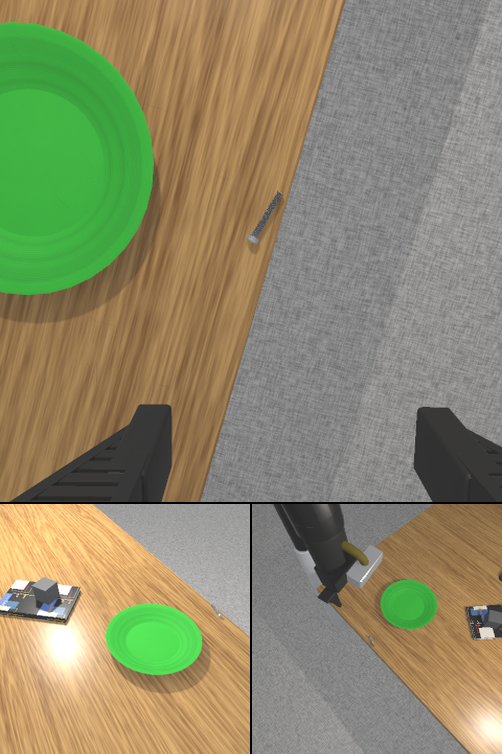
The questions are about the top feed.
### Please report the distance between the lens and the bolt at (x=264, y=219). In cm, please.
38 centimeters

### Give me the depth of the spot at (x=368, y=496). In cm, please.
117 centimeters

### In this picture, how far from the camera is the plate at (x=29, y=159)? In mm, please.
387 millimeters

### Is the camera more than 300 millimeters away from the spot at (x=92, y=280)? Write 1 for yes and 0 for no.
1

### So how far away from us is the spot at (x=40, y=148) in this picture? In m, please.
0.39 meters

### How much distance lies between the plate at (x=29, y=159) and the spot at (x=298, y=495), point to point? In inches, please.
42 inches

